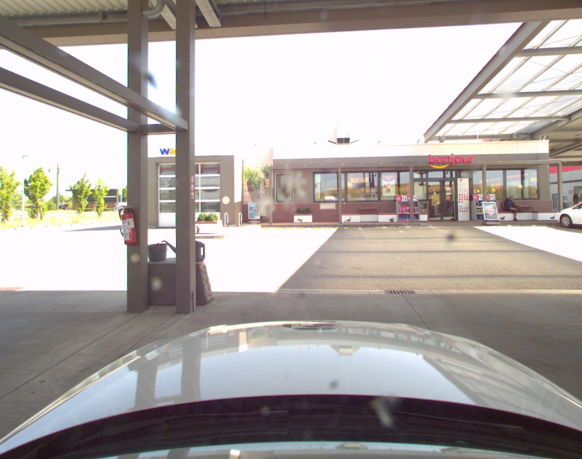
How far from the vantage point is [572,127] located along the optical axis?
2014cm

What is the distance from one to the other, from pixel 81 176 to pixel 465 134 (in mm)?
43923

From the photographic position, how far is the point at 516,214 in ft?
55.1

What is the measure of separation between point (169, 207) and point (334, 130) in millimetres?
11649

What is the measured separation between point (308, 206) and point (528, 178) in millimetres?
16935

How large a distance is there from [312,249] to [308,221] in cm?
849

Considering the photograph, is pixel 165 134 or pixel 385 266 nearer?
pixel 165 134

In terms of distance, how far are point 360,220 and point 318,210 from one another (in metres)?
2.45

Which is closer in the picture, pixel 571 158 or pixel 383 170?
pixel 383 170

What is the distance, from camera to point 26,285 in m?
6.46

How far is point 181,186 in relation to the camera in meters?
4.46

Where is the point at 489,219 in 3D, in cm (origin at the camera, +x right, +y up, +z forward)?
(1060, 52, 1695)

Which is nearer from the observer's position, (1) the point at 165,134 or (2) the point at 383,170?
(1) the point at 165,134

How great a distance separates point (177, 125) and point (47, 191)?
36314mm

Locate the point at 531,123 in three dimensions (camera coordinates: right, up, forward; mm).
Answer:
(11766, 5138, 15032)

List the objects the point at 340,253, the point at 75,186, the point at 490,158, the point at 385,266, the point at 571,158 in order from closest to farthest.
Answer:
the point at 385,266 < the point at 340,253 < the point at 490,158 < the point at 571,158 < the point at 75,186

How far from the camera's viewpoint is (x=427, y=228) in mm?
14879

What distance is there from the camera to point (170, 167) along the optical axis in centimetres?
2094

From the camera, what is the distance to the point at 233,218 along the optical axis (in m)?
17.5

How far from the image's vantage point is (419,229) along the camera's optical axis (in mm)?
14840

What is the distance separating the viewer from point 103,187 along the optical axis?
129 feet

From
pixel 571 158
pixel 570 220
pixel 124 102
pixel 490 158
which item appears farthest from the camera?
pixel 571 158

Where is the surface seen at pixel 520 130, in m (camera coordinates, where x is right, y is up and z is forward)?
(12.47, 5.27, 16.73)
